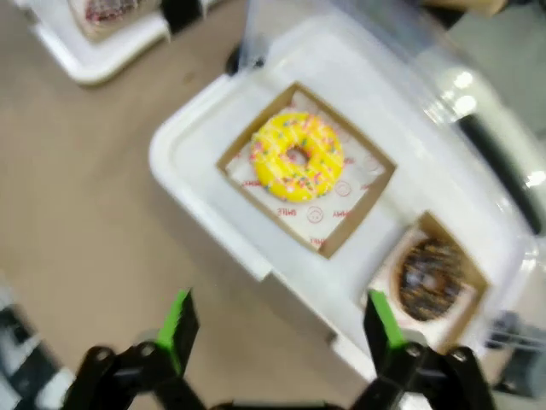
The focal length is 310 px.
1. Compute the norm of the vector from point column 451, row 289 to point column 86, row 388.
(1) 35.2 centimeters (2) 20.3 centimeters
1
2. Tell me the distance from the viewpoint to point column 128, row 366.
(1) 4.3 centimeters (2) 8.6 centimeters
2
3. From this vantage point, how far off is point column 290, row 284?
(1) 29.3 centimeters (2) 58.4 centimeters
1
